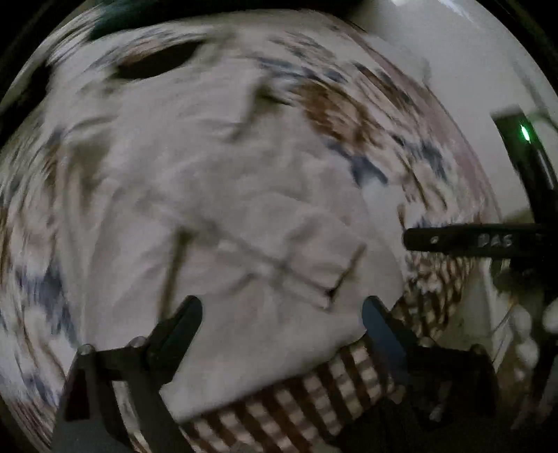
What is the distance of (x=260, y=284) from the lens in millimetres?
166

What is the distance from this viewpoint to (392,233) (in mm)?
213

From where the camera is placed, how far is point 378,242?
199 millimetres

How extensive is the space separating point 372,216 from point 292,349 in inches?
6.01

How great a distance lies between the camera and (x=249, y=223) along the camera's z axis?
17.6 cm

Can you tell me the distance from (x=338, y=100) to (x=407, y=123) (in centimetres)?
13.0

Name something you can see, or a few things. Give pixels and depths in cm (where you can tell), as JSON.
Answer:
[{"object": "pale beige garment", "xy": [223, 215], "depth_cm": 17.4}, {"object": "dark garment", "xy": [115, 14]}, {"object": "floral blanket", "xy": [334, 108], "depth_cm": 23.8}]

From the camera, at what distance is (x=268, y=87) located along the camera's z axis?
22.2 centimetres

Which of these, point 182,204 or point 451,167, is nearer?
point 182,204

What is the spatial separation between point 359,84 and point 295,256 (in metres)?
0.30

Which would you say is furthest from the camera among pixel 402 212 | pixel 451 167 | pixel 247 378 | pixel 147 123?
pixel 451 167

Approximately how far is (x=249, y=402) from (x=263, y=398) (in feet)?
0.04

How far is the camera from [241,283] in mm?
164

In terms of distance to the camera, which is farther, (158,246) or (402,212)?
(402,212)

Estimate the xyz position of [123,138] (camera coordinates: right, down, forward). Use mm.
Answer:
(-171, -107, 170)

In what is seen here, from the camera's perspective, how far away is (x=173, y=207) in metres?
0.17

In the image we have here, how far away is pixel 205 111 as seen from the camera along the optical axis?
0.644 feet

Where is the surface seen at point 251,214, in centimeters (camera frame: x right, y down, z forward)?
(-2.4, -1.8, 17.9)
